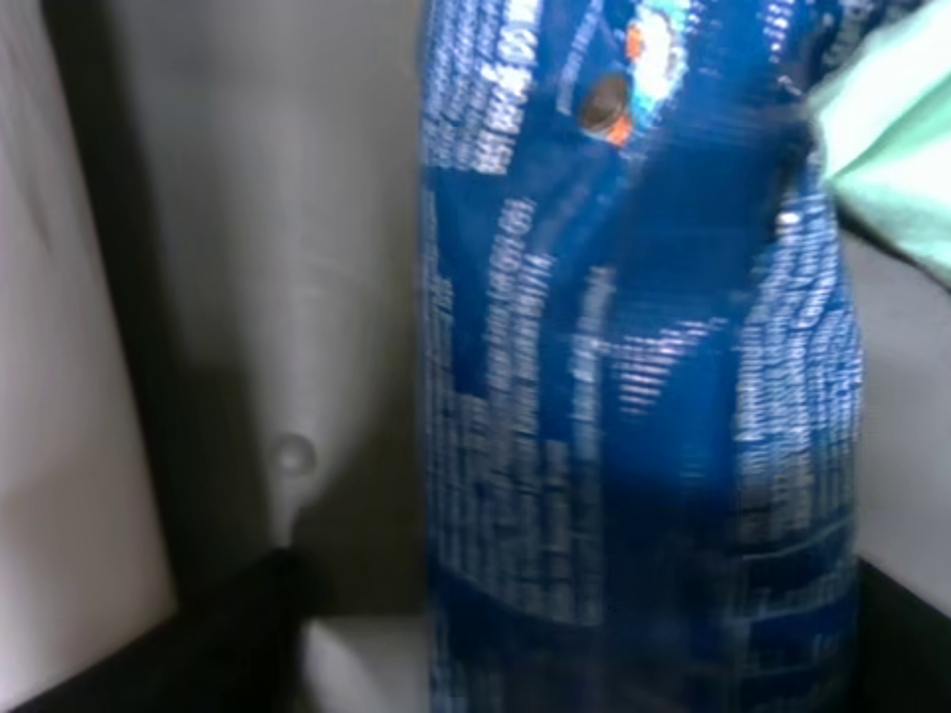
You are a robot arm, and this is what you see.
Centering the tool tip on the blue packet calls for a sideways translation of 10 millimeters to the right.
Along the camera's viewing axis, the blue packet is 67 millimeters out.
